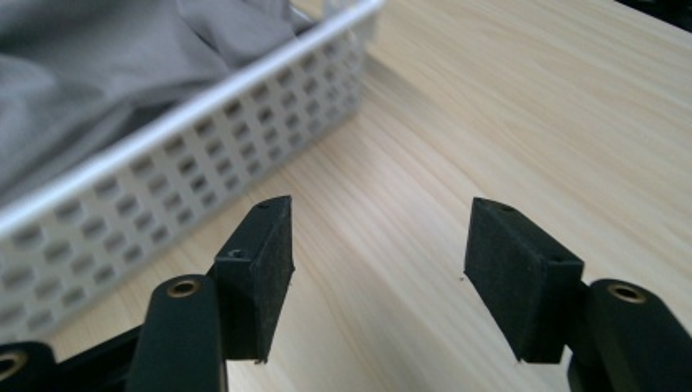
The spot at pixel 335,374 has a depth from the camera of 153 mm.
Straight-line distance, the basket seen at 186,162 to the spot at pixel 296,172: 63 mm.
From the camera's viewpoint, the closer of the basket seen at 186,162 and the spot at pixel 296,172 is the basket seen at 186,162.
Between the spot at pixel 555,281 and the spot at pixel 312,93, the object deeper in the scene is the spot at pixel 312,93.
The camera sees the spot at pixel 573,201 at a depth of 194 mm.
